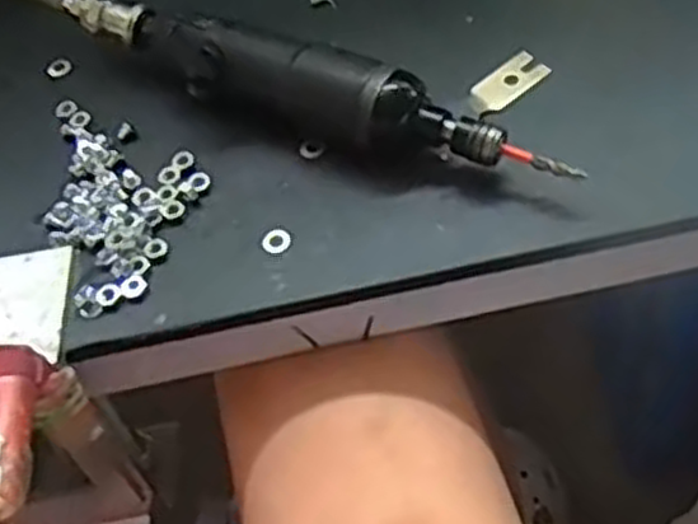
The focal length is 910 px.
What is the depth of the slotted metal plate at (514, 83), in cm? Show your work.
Opposite edges: (475, 115), (545, 64)
Real size ≈ 4.3 cm
Size in the image = √((545 - 475)² + (115 - 64)²) = 87 px
Distance = focal length × real size / size in the image = 910 × 4.3 / 87 = 45.0 cm
